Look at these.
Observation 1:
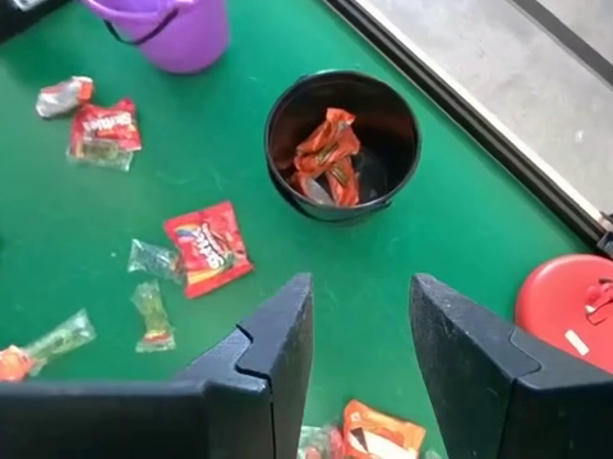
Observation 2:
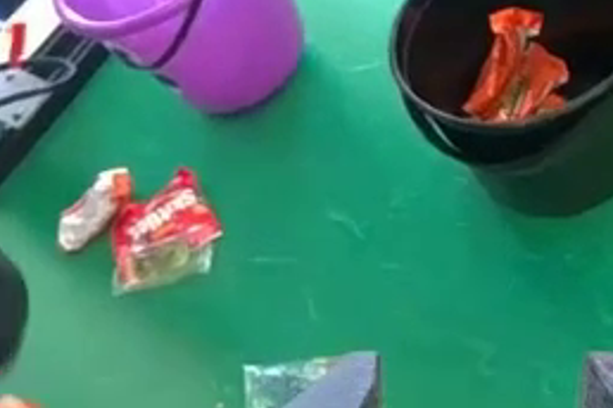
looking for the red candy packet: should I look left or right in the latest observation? left
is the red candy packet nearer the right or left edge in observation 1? left
